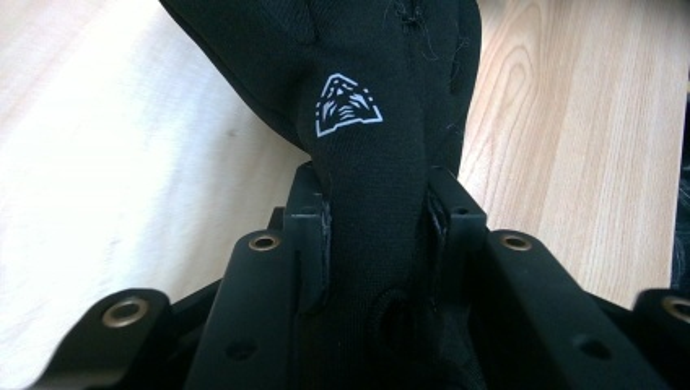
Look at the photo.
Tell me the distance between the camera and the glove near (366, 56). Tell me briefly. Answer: The camera is 9.5 cm from the glove near (366, 56).
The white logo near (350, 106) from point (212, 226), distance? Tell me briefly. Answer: The distance is about 8.3 cm.
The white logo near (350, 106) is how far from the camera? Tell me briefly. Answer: 9.1 cm or so.
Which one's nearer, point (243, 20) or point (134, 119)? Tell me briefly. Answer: point (243, 20)
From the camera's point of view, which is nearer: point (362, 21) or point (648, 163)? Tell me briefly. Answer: Point (362, 21), it seems.
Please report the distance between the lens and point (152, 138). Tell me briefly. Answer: The depth is 14.6 cm.
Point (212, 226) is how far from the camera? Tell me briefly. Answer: It's roughly 14.2 cm from the lens.
